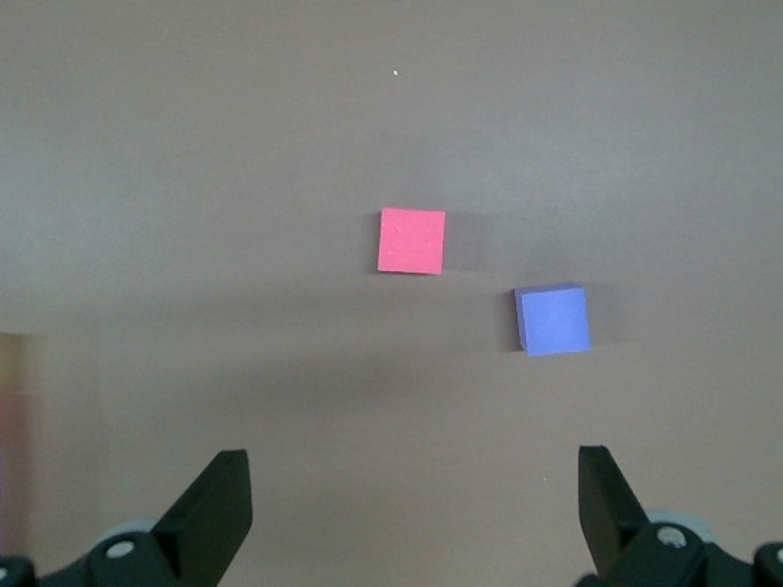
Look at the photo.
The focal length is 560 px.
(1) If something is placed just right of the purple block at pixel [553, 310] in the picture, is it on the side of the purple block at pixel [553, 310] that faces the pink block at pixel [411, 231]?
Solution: no
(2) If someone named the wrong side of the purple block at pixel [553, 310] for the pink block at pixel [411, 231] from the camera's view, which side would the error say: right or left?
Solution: right
